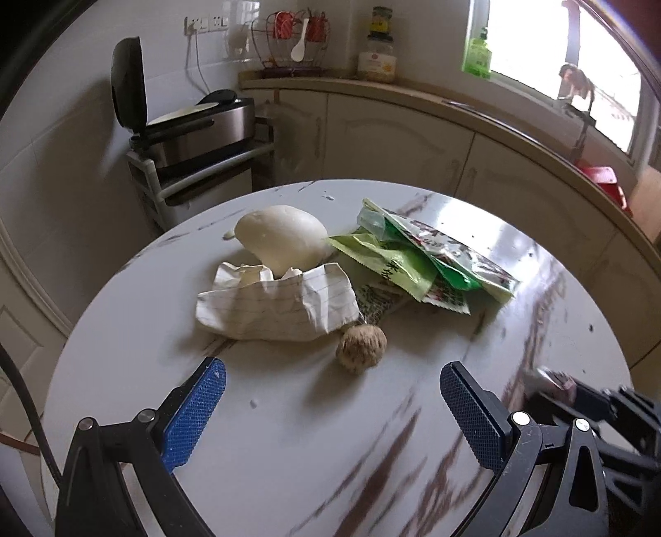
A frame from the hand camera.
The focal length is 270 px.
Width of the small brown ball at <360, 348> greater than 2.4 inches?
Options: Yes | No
No
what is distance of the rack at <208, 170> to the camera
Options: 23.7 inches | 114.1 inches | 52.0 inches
23.7 inches
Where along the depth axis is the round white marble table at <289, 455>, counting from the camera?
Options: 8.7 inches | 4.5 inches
4.5 inches
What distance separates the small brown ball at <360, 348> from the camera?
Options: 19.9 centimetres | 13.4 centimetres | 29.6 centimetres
13.4 centimetres
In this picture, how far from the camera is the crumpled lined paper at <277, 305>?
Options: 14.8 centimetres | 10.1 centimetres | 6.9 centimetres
14.8 centimetres
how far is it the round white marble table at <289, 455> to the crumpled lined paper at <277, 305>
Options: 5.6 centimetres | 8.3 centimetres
8.3 centimetres
